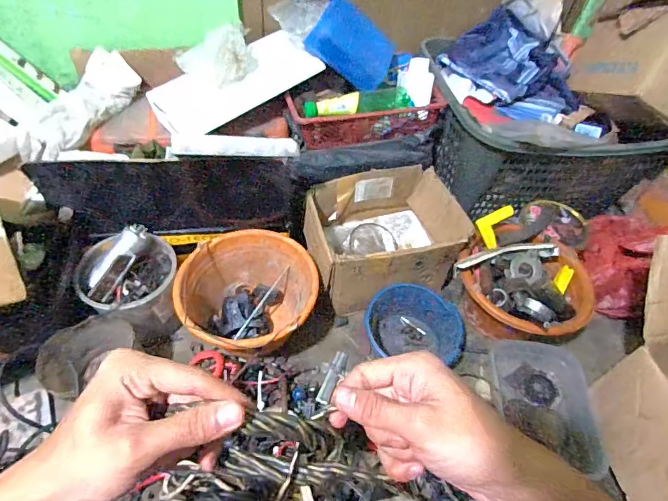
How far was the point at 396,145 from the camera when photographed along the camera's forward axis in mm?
939

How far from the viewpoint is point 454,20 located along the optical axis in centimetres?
102.7

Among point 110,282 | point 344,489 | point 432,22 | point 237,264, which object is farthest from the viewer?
point 432,22

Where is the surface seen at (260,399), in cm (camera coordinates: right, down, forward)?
(-13.0, 26.4, 74.9)

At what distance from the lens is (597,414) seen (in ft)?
2.53

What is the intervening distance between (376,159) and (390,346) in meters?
0.41

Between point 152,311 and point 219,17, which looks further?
point 219,17

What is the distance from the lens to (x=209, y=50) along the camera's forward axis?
0.79m

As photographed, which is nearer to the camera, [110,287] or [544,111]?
[110,287]

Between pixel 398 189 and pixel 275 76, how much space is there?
0.36m

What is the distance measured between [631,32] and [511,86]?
0.23m

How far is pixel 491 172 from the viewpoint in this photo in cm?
91.3

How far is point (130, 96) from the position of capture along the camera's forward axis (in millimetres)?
885

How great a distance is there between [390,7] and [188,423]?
1028mm

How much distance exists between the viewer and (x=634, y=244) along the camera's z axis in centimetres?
95.0

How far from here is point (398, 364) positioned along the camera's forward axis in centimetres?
28.6

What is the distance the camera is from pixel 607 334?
96.4cm

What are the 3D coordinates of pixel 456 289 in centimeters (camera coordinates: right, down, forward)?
(29.4, 9.4, 101.7)

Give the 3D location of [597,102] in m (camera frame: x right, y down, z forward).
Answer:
(0.589, -0.331, 0.944)

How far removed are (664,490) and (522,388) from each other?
0.26m

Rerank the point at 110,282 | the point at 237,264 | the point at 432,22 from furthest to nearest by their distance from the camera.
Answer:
1. the point at 432,22
2. the point at 237,264
3. the point at 110,282

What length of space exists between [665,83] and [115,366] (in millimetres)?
1032
